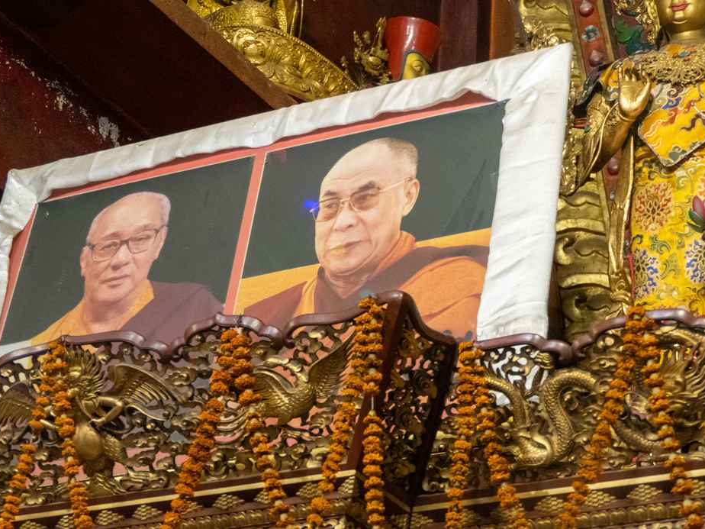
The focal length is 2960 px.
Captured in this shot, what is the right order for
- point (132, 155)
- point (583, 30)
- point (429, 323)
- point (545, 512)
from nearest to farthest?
point (545, 512)
point (429, 323)
point (132, 155)
point (583, 30)

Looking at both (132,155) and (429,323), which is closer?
(429,323)

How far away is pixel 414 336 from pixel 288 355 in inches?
31.6

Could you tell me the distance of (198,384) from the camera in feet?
19.7

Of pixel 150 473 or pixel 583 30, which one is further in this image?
pixel 583 30

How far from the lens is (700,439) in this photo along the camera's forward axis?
457 cm

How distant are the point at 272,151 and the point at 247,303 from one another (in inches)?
23.4

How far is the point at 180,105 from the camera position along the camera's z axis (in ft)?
28.3

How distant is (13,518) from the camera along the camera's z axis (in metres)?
5.18

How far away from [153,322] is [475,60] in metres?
3.69

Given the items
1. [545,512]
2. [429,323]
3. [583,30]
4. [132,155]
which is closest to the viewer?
[545,512]

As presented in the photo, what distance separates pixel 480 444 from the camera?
15.8 ft

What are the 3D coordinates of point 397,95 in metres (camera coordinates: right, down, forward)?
(0.10, -0.39, 6.75)

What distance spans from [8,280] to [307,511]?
263cm

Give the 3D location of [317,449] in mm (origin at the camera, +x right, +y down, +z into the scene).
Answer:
(-58, 302, 4831)

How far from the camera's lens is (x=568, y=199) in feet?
25.1

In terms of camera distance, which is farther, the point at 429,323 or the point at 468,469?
the point at 429,323

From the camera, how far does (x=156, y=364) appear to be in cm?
509

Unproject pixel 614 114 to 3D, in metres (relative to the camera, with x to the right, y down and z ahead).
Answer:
(0.61, -0.35, 6.85)

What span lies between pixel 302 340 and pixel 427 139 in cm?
171

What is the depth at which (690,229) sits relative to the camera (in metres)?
6.59

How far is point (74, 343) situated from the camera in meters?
5.18

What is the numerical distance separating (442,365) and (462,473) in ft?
1.05
